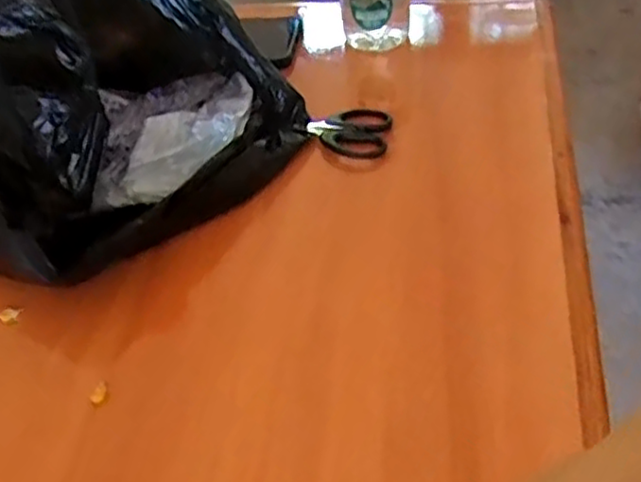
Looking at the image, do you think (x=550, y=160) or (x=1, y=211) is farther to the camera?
(x=550, y=160)

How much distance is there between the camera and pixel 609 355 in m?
1.24

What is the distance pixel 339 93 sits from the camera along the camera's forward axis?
0.69m

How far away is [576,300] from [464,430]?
112 millimetres

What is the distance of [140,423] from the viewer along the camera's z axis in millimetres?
412

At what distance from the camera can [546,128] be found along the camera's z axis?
21.74 inches

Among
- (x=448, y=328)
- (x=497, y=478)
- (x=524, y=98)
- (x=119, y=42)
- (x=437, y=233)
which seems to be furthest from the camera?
(x=119, y=42)

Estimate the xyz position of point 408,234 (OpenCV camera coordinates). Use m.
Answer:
(0.062, -0.005, 0.498)

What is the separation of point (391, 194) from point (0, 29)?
285 mm

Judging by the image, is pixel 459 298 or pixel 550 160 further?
pixel 550 160

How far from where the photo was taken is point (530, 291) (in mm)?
451

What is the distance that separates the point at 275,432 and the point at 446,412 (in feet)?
0.31

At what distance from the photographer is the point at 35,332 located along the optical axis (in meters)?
0.46

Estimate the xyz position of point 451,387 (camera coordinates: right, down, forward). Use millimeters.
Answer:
(75, 83, 410)

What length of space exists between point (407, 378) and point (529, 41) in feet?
1.18

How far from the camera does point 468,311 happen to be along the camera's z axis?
449 mm

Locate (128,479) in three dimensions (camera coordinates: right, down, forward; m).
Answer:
(-0.105, 0.130, 0.395)

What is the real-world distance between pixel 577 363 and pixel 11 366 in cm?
33.8

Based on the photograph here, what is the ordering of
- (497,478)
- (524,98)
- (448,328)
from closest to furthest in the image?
(497,478)
(448,328)
(524,98)

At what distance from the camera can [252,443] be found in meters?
0.40

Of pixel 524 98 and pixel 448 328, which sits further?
pixel 524 98

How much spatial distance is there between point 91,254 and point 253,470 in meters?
0.17

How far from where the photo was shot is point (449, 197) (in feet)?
1.71
